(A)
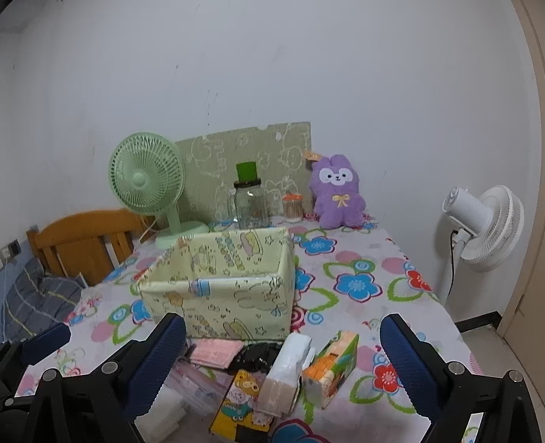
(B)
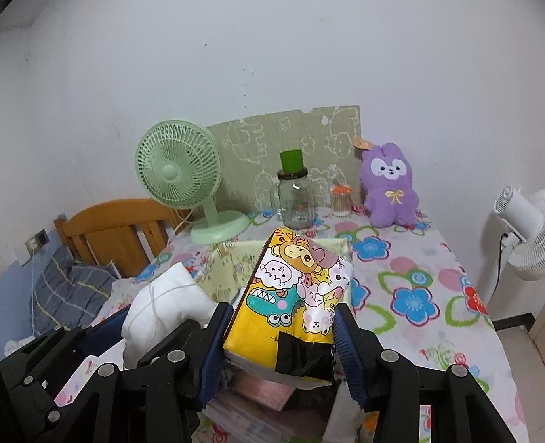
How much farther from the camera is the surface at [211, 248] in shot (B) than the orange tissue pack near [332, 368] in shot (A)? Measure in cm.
40.8cm
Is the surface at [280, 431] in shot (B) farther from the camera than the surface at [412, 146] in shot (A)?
no
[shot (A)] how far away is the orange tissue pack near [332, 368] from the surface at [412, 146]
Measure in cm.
72.8cm
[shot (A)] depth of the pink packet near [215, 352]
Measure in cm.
24.7cm
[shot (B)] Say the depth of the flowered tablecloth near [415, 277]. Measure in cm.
36.1cm
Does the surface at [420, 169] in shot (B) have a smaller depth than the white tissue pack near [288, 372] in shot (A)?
no
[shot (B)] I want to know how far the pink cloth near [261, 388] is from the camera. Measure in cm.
22.1cm
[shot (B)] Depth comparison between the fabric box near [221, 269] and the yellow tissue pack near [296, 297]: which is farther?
the fabric box
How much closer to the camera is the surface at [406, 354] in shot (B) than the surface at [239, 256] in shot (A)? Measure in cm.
17.4cm
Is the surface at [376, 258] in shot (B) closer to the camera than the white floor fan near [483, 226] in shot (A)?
yes
